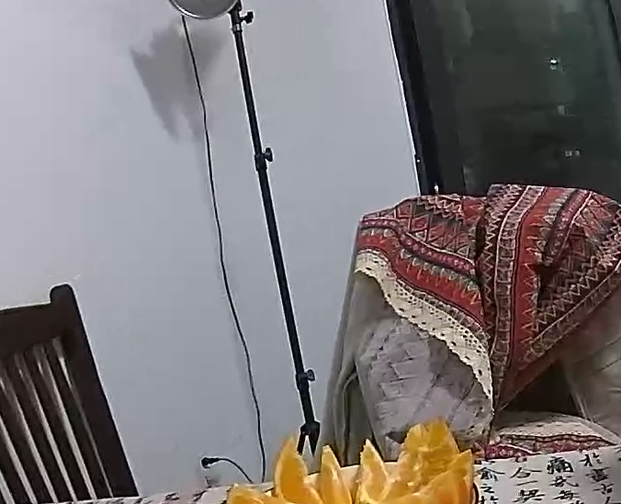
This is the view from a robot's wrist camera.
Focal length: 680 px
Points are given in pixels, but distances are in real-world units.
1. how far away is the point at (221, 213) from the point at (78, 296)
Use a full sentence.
The Euclidean distance from the point at (78, 296) to the point at (221, 213) measures 59.7 cm.
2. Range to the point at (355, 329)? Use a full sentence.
Along the camera's viewing axis, the point at (355, 329) is 119.9 cm out.
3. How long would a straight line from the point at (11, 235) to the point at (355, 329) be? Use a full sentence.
The distance from the point at (11, 235) to the point at (355, 329) is 63.6 cm.
